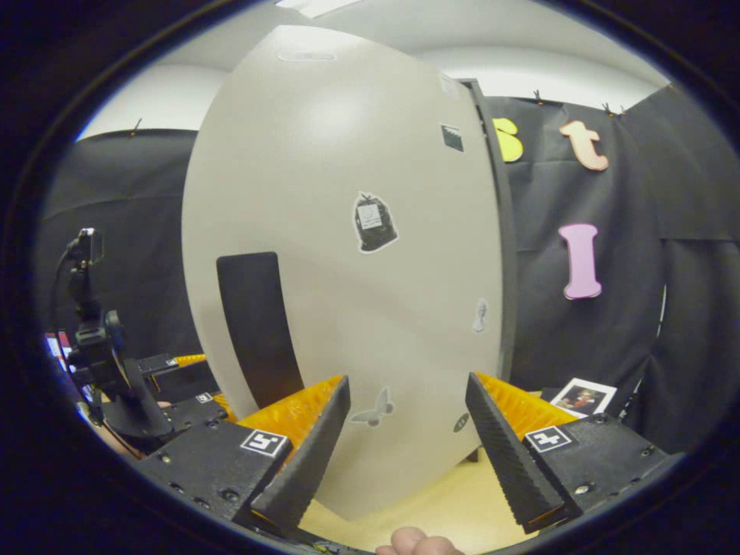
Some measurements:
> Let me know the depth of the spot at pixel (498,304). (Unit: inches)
about 12.3 inches
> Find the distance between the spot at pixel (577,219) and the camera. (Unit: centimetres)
about 66.4 centimetres
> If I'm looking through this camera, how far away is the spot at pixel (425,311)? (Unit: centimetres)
about 23.0 centimetres
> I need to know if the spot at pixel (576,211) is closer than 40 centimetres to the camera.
nope
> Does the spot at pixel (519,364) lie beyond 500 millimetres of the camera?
yep
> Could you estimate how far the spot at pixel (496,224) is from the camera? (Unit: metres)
about 0.305 metres
